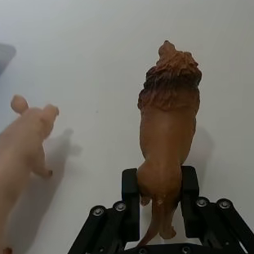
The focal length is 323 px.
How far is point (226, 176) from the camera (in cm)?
21.4
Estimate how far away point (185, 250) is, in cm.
11.2
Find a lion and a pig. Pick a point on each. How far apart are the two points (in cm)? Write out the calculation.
Lion: pixel (167, 121), depth ≈ 16.2 cm
Pig: pixel (1, 174), depth ≈ 16.3 cm
Offset across the image ≈ 8.9 cm
Depth offset = 16.3 - 16.2 = 0.1 cm
Distance = sqrt(offset across the image^2 + depth offset^2) = sqrt(8.9^2 + 0.1^2) = 8.9 cm
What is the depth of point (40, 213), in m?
0.198
